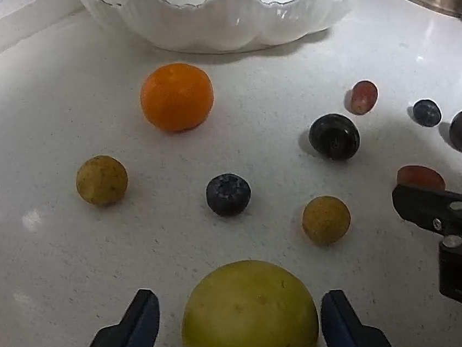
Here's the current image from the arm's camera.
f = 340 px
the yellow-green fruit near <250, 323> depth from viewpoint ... 94 mm
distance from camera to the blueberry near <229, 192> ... 159 mm
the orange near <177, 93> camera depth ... 181 mm
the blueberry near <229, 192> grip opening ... 22 mm
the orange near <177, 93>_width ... 44 mm
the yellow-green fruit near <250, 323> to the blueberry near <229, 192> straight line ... 77 mm
